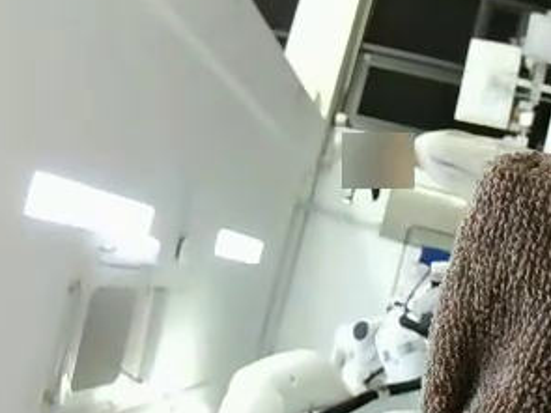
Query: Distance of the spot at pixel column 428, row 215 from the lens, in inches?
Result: 243.5 inches
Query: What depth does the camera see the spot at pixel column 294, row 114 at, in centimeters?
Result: 551.5 centimeters
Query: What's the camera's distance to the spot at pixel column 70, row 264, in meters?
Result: 2.852 meters
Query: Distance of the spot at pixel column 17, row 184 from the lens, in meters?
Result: 2.424 meters
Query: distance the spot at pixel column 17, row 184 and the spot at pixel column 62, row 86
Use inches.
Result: 16.7 inches
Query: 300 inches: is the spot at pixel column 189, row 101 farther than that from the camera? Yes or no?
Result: No
